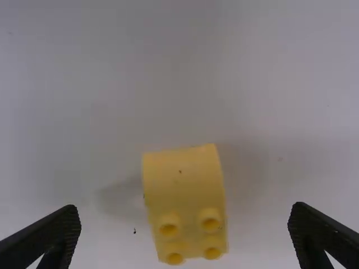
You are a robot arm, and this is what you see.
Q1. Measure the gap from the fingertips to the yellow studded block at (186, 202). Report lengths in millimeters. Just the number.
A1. 13

